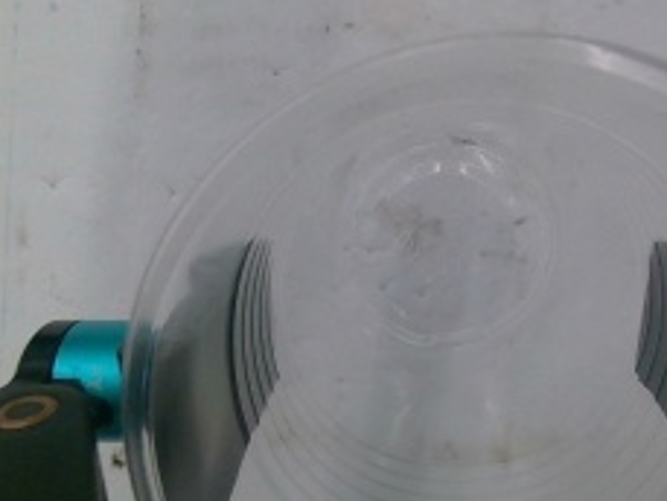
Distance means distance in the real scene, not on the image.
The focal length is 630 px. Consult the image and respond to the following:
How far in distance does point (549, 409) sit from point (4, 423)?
154 mm

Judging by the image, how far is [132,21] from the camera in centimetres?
20.1

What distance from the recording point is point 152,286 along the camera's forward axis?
19.8 cm

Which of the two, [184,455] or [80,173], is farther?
[80,173]

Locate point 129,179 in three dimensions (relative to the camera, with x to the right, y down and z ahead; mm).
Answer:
(-61, -21, 201)

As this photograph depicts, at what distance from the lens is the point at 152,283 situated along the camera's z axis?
198mm

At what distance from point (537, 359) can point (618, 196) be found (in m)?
0.055

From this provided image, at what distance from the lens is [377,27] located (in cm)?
19.2

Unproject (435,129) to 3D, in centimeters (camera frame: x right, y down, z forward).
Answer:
(3.1, -3.6, 18.9)

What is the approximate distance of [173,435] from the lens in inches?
3.40

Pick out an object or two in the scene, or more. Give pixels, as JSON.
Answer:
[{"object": "clear plastic cup", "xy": [499, 190]}]

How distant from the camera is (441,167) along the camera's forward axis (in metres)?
0.189

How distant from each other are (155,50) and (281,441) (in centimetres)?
12.5

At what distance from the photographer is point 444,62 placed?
188 millimetres

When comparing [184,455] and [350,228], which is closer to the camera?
[184,455]

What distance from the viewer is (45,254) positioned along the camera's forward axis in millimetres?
205

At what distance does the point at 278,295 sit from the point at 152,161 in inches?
2.19
